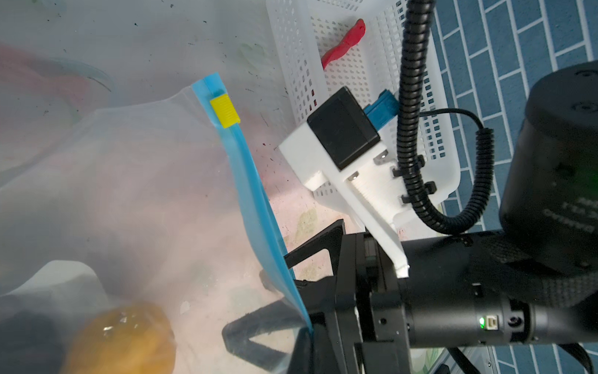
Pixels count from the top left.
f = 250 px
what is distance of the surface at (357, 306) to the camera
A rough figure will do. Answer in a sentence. Its depth is about 121 mm.
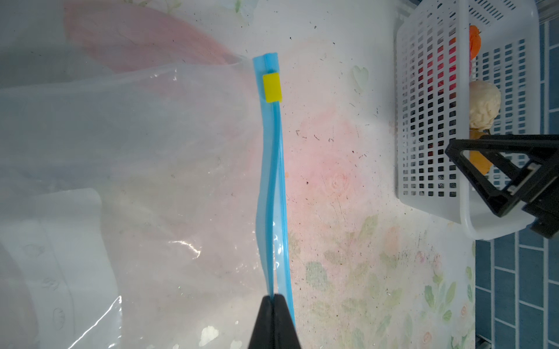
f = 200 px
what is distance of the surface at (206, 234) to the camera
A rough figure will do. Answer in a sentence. Its depth is about 207 mm.
